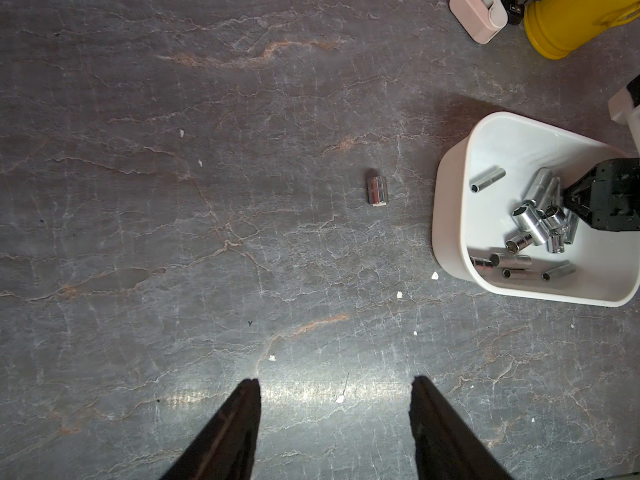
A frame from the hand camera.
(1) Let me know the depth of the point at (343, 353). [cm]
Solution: 27.2 cm
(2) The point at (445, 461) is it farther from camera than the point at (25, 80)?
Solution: no
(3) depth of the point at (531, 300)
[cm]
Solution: 32.6 cm
